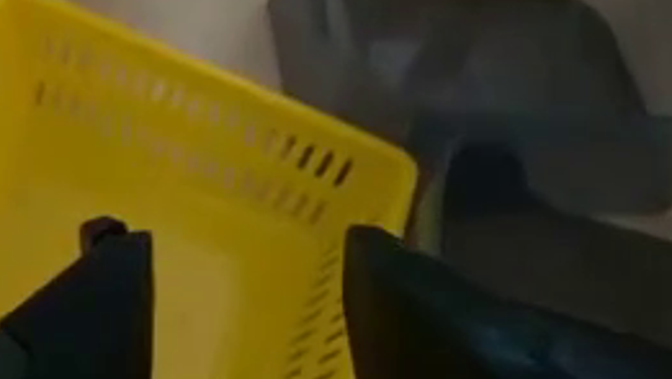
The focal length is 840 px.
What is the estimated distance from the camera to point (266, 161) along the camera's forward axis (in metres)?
0.31

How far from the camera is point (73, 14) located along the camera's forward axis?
0.27m

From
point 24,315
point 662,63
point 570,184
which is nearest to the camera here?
point 24,315

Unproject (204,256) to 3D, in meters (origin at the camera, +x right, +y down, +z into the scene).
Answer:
(-0.051, 0.025, 0.317)

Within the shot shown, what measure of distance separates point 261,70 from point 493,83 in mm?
114

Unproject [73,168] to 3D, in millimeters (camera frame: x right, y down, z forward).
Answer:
(-102, -8, 313)

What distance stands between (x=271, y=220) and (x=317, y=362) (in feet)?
0.22

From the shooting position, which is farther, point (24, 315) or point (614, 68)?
point (614, 68)

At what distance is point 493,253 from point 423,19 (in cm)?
12.9

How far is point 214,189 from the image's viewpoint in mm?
325

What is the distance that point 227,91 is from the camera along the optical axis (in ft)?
0.94

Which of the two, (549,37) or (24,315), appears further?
(549,37)

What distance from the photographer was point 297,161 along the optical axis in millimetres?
304

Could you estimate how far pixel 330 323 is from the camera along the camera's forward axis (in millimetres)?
290

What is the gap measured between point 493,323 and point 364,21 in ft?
1.09

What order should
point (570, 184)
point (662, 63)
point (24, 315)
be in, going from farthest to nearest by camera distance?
point (662, 63)
point (570, 184)
point (24, 315)

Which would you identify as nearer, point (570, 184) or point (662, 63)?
point (570, 184)

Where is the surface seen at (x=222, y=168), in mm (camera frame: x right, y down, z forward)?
(-44, -8, 316)

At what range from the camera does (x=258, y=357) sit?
0.31 meters

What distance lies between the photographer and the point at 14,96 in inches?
11.58

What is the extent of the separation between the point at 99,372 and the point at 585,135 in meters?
0.26

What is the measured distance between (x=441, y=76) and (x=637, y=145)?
0.11 metres

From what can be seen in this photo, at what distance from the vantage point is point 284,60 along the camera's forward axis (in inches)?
14.48
